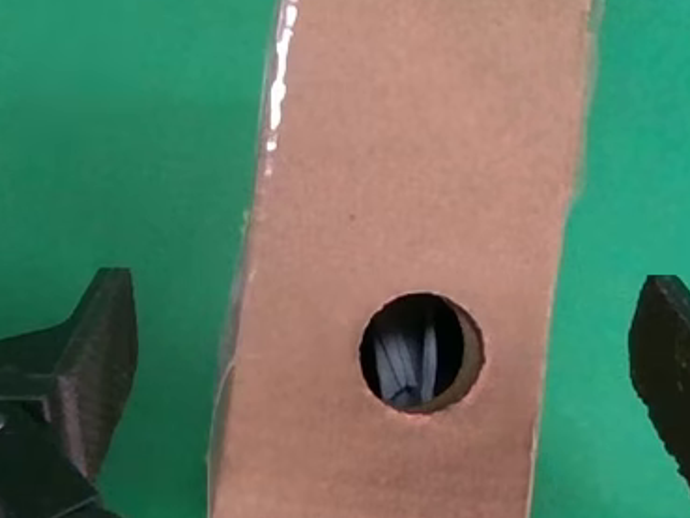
Relative to the camera, is pixel (x=191, y=86) farther off than pixel (x=42, y=397)?
yep
Taking depth into account, what's the distance between pixel (x=42, y=397) and pixel (x=161, y=118) (centimeters)? Roughly is fine.
It's about 28 cm.
Say the depth of pixel (x=27, y=154). (Unit: centimeters) Roughly is fine.
38 cm or so.
Say the depth of pixel (x=234, y=25). (Unit: centimeters) Roughly is fine.
About 38 cm from the camera.
Pixel (x=234, y=25) to pixel (x=683, y=55), how far (centimeters)? Roughly is fine.
They're about 21 cm apart.
How distant is pixel (x=666, y=232) from pixel (x=27, y=154) (centimeters)? Roughly is fine.
About 30 cm, straight-line.
